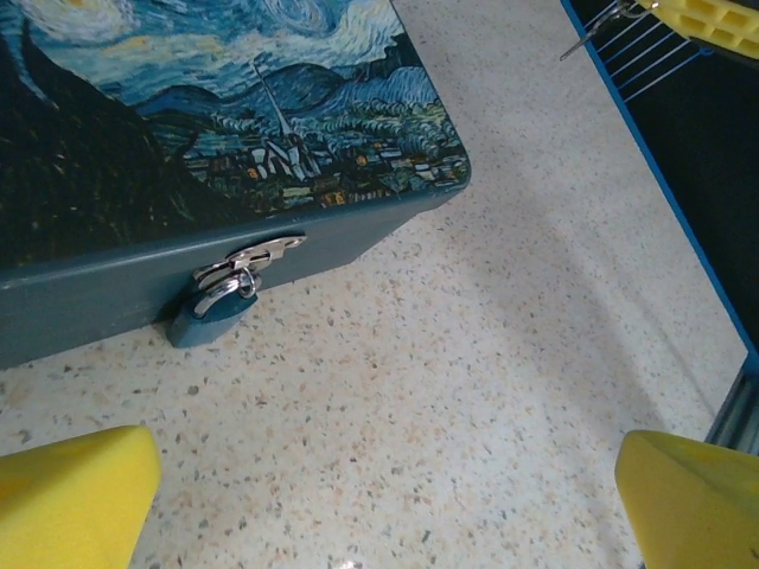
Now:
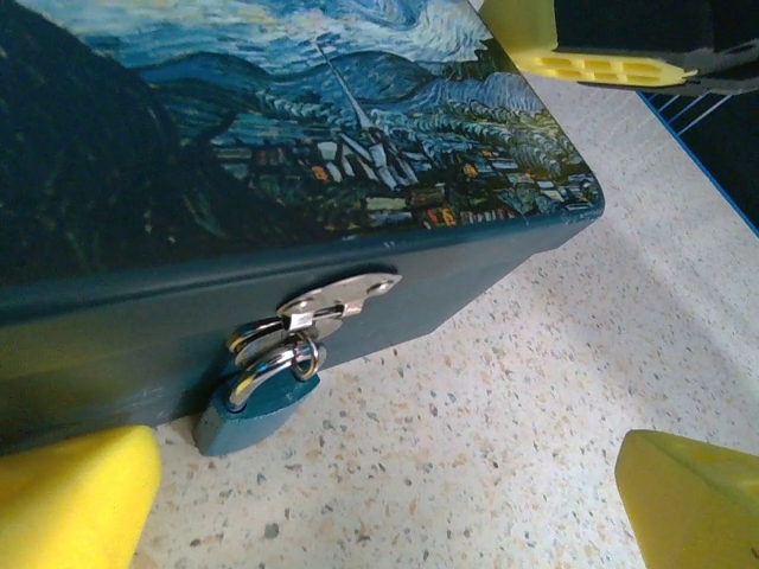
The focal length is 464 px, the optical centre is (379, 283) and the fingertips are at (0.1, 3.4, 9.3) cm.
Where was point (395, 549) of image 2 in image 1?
[285, 412]
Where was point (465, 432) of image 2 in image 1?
[354, 340]
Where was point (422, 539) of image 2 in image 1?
[307, 409]
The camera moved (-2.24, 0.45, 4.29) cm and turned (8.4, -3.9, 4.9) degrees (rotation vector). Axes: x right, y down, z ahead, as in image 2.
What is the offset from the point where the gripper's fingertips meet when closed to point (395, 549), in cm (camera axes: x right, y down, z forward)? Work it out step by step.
Same point in image 1: (285, 412)
Lens distortion: small
Without the rotation = (285, 412) rotated by (-8.4, 3.9, -4.9) degrees = (328, 494)
Parallax in x = 328 − 395 = -67 px
Pixels from centre = 328 − 379 = -51 px
Depth = (focal length × move right − pixels from centre × move ahead) / parallax = (464 × (-2.24) − (-51) × 4.29) / (-67) = (-1039.36 − (-218.79)) / (-67) = -820.57 / (-67) = 12.2 cm
Right of the camera = (x − centre x) × depth / focal length = (395 − 379) × 12.2 / 464 = 0.4 cm
Down from the camera = (y − centre y) × depth / focal length = (549 − 283) × 12.2 / 464 = 7.0 cm
Offset = (right, down, depth) − fingertips = (0.4, 7.0, 12.2) − (0.1, 3.4, 9.3) = (0.3, 3.6, 2.9) cm
Between the fingers? no
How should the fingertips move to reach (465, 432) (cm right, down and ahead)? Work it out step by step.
Same point in image 1: (354, 340)
Lens distortion: small
Without the rotation = (354, 340) rotated by (-8.4, 3.9, -4.9) degrees = (393, 411)
Parallax in x = 393 − 465 = -72 px
Pixels from centre = 393 − 379 = 14 px
Depth = (focal length × move right − pixels from centre × move ahead) / parallax = (464 × (-2.24) − 14 × 4.29) / (-72) = (-1039.36 − 60.06) / (-72) = -1099.42 / (-72) = 15.3 cm
Right of the camera = (x − centre x) × depth / focal length = (465 − 379) × 15.3 / 464 = 2.8 cm
Down from the camera = (y − centre y) × depth / focal length = (432 − 283) × 15.3 / 464 = 4.9 cm
Offset = (right, down, depth) − fingertips = (2.8, 4.9, 15.3) − (0.1, 3.4, 9.3) = (2.7, 1.5, 6.0) cm
Between the fingers? no
